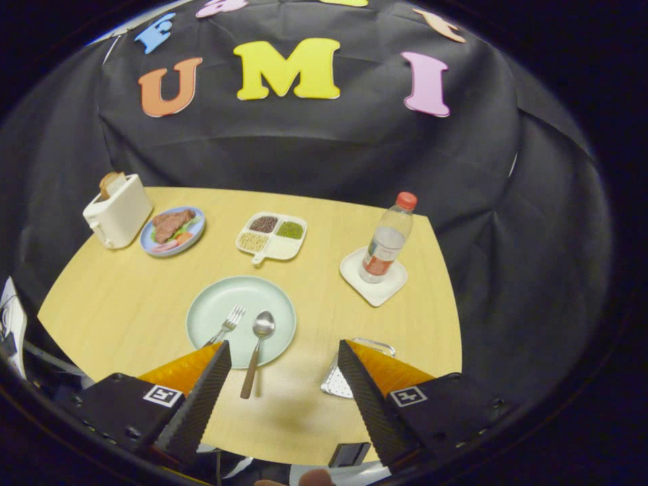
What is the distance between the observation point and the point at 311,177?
0.737 metres

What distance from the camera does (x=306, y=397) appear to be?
0.254 m

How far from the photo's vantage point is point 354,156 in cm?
67.2

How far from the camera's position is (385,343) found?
347 mm

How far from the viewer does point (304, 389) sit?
10.50 inches

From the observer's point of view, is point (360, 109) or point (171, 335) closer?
point (171, 335)

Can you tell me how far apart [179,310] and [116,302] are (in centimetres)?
19.0

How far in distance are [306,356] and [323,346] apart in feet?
0.121

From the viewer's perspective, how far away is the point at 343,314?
393mm

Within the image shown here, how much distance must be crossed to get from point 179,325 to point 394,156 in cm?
80.4

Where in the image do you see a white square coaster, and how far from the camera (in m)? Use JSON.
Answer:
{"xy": [373, 282], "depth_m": 0.448}

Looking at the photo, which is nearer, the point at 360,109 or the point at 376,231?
the point at 376,231

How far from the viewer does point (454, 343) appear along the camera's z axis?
0.343 metres

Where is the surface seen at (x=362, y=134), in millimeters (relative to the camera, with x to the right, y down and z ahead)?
(137, -396, 610)

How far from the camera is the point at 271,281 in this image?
17.21 inches

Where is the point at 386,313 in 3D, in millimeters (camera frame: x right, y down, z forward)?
(128, 159, 401)

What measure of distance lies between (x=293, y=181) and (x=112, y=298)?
0.715m

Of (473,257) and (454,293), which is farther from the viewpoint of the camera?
(454,293)
